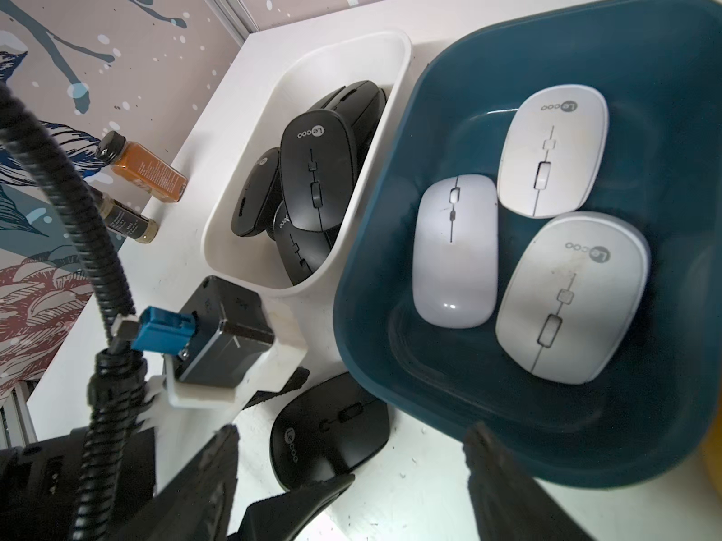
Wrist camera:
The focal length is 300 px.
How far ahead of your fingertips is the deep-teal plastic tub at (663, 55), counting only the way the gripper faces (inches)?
5.5 in

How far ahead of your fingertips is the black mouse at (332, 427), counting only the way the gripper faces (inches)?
2.9 in

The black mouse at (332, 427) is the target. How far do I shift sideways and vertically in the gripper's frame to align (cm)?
1.4 cm to the left / 9.0 cm down

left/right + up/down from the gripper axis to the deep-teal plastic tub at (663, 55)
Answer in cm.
17.3 cm to the right / 11.1 cm up

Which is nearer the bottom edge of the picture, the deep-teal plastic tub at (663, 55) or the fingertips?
the fingertips

